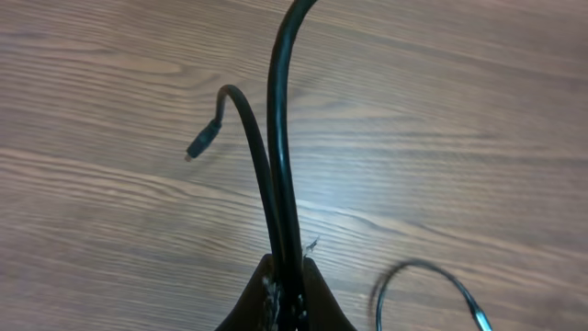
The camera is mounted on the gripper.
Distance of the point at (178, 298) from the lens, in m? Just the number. 0.285
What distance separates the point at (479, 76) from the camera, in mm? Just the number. 365
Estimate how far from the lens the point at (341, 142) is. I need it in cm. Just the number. 33.0
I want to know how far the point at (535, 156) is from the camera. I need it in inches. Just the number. 14.0
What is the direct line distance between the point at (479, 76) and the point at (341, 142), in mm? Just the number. 199
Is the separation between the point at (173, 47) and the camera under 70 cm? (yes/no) yes
